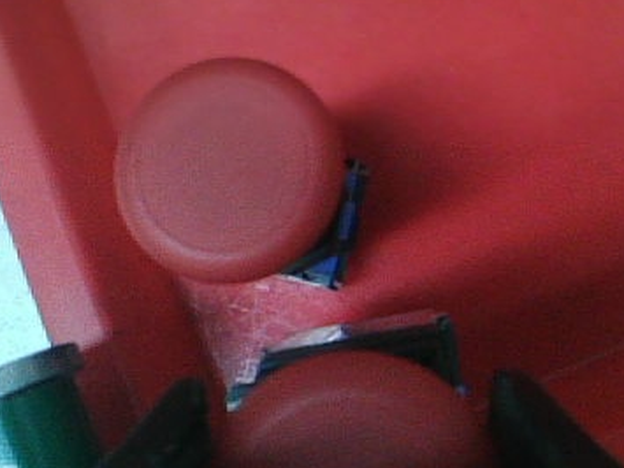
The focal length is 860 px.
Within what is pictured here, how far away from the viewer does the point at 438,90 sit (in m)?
0.21

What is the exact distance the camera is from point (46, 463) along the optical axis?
0.485 feet

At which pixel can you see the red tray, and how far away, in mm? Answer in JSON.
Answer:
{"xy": [580, 18], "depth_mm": 205}

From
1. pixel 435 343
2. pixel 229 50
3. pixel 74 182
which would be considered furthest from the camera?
pixel 229 50

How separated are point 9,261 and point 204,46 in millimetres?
71

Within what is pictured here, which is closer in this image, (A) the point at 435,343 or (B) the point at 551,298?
(A) the point at 435,343

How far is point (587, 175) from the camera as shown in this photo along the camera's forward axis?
0.656 ft

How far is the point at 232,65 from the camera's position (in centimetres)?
13.7

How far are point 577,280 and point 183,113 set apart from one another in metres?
0.10

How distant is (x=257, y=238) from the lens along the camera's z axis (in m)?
0.13

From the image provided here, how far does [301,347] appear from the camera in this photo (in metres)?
0.12

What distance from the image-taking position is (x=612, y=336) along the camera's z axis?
0.634 ft

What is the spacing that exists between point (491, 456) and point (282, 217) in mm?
51

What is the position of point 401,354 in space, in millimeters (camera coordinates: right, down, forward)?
(13, 17, 120)

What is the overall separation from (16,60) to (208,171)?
0.272 feet

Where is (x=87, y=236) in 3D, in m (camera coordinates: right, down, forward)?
(-0.046, 0.000, 0.181)

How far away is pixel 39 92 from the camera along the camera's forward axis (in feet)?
0.64

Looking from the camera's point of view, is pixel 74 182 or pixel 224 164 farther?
pixel 74 182
